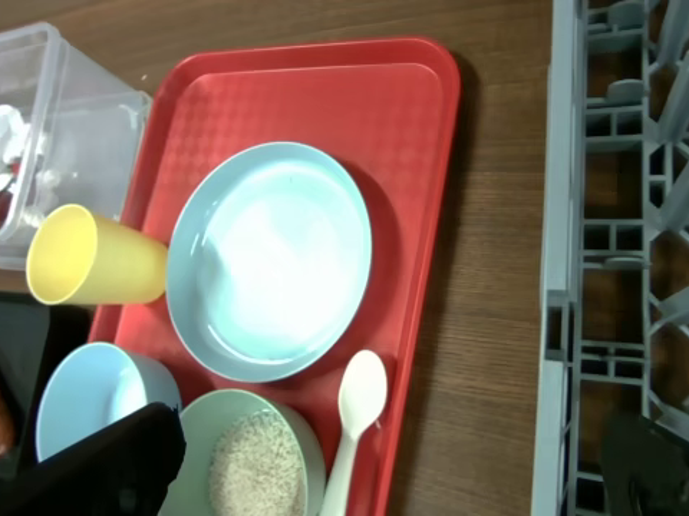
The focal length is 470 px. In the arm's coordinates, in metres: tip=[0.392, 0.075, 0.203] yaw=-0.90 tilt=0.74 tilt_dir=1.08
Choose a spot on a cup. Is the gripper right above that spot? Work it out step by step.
Cup: at (96, 263)
Spot straight below the gripper: (504, 388)
Offset right in the picture ≈ -0.272 m
Offset up in the picture ≈ 0.083 m
Picture right, in the arm's axes = (cos(yaw), sin(yaw)) = (cos(-0.90), sin(-0.90)) = (0.622, -0.783)
Picture up, in the arm's axes = (-sin(yaw), cos(yaw)) = (0.783, 0.622)
Move = offset right · picture right + offset up · picture up = -0.272 · (0.622, -0.783) + 0.083 · (0.783, 0.622) = (-0.104, 0.265) m
Target = tip + move = (0.392, 0.075) + (-0.104, 0.265) = (0.288, 0.340) m
Length of the move = √((-0.104)² + 0.265²) = 0.285 m
Lined up (within 0.02 m)? 0.285 ≥ 0.02, so no
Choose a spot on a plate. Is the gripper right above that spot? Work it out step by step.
Plate: at (272, 238)
Spot straight below the gripper: (504, 388)
Offset right in the picture ≈ -0.176 m
Offset up in the picture ≈ 0.111 m
Picture right, in the arm's axes = (cos(yaw), sin(yaw)) = (cos(-0.90), sin(-0.90)) = (0.622, -0.783)
Picture up, in the arm's axes = (-sin(yaw), cos(yaw)) = (0.783, 0.622)
Move = offset right · picture right + offset up · picture up = -0.176 · (0.622, -0.783) + 0.111 · (0.783, 0.622) = (-0.023, 0.207) m
Target = tip + move = (0.392, 0.075) + (-0.023, 0.207) = (0.369, 0.282) m
Length of the move = √((-0.023)² + 0.207²) = 0.208 m
Lined up (within 0.02 m)? 0.208 ≥ 0.02, so no
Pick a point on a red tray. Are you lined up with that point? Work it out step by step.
Red tray: at (358, 98)
Spot straight below the gripper: (504, 388)
Offset right in the picture ≈ -0.103 m
Offset up in the picture ≈ 0.222 m
Picture right, in the arm's axes = (cos(yaw), sin(yaw)) = (cos(-0.90), sin(-0.90)) = (0.622, -0.783)
Picture up, in the arm's axes = (-sin(yaw), cos(yaw)) = (0.783, 0.622)
Move = offset right · picture right + offset up · picture up = -0.103 · (0.622, -0.783) + 0.222 · (0.783, 0.622) = (0.110, 0.219) m
Target = tip + move = (0.392, 0.075) + (0.110, 0.219) = (0.502, 0.294) m
Length of the move = √(0.110² + 0.219²) = 0.245 m
Lined up (within 0.02 m)? 0.245 ≥ 0.02, so no
